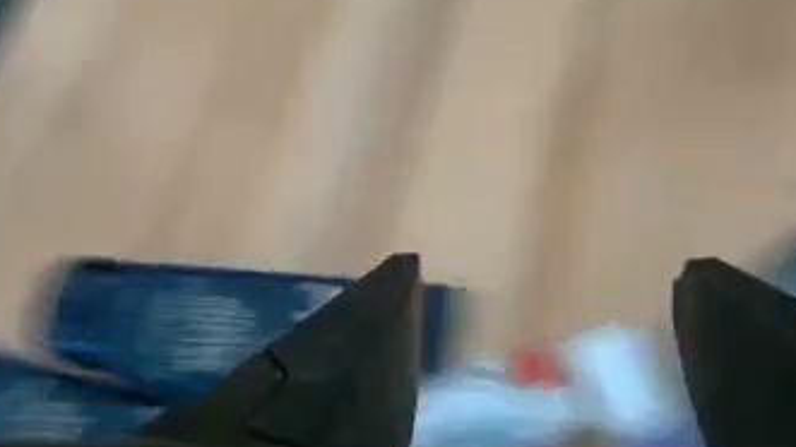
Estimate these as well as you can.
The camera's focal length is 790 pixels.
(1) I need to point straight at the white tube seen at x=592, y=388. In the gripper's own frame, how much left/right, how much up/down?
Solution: right by 16mm, down by 53mm
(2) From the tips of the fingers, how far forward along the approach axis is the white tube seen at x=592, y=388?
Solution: 47mm
